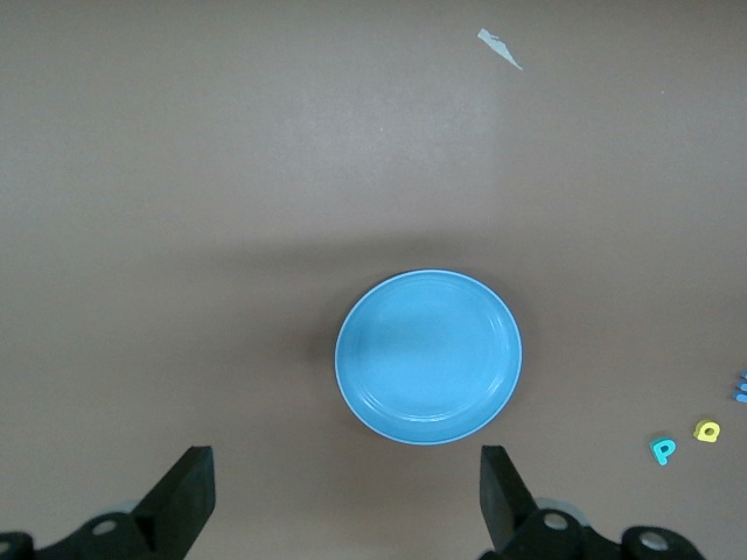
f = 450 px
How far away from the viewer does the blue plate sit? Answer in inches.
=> about 19.4 in
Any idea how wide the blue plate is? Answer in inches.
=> about 7.8 in
